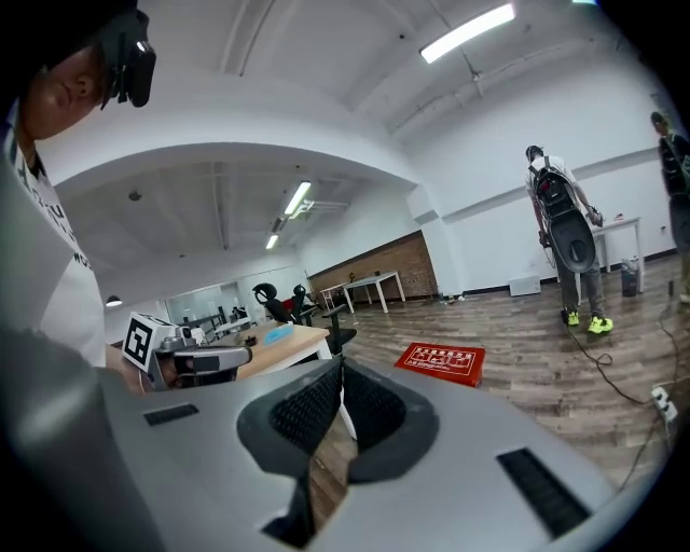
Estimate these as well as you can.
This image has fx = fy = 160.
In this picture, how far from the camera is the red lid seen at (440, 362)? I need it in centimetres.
About 57.6 centimetres

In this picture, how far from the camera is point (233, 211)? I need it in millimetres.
About 3534 millimetres

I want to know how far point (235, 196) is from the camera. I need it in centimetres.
About 304.7 centimetres

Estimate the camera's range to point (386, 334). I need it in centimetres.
About 227.1 centimetres

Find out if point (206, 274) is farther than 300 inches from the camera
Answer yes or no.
No

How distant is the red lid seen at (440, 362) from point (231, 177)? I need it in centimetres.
About 381.4 centimetres

